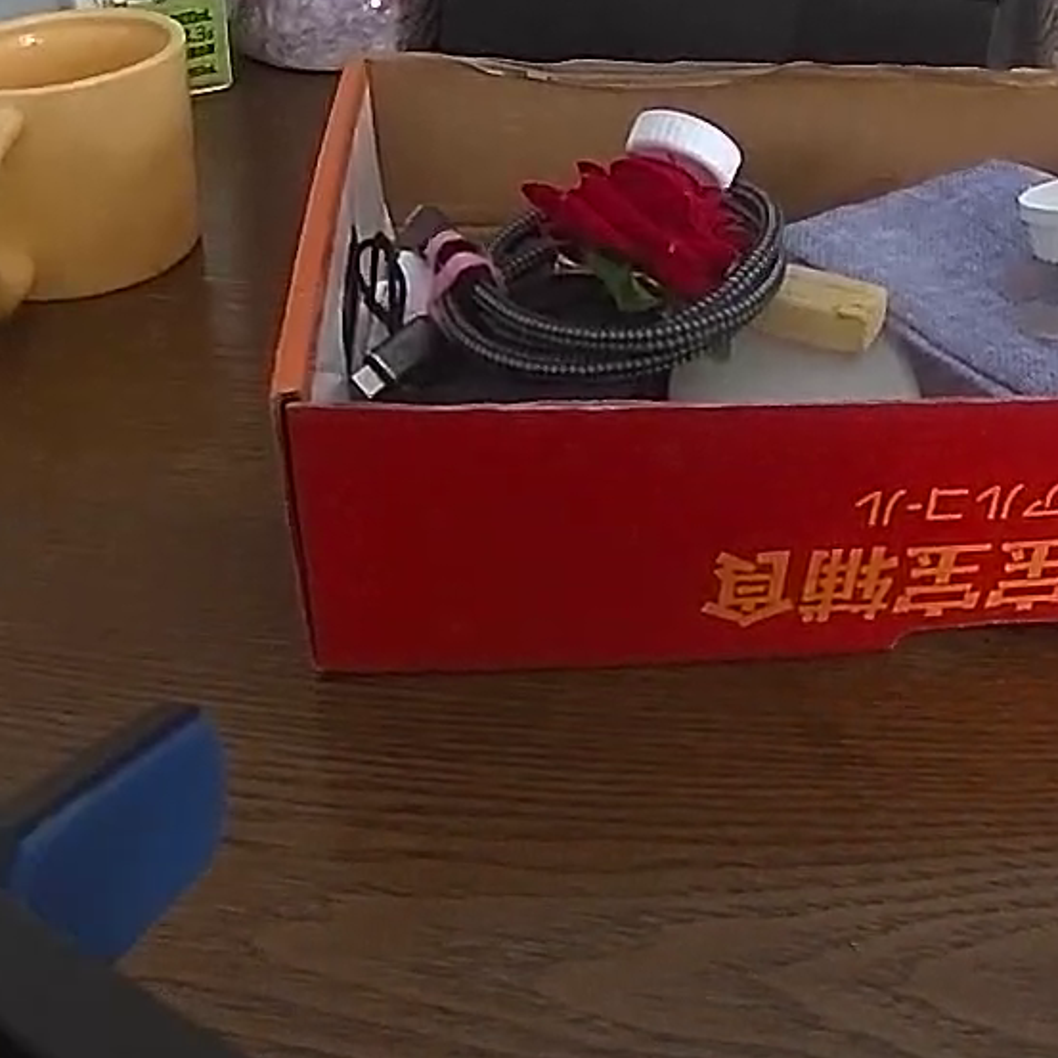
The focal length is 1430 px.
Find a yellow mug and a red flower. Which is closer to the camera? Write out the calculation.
Yellow mug: at (58, 119), depth ≈ 42.3 cm
Red flower: at (643, 215), depth ≈ 34.6 cm
Depths: 34.6 < 42.3
Answer: red flower
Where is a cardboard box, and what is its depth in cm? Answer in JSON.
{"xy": [525, 534], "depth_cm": 29.0}
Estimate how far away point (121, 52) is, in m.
0.490
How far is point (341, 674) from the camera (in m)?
0.309
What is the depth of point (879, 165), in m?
0.504
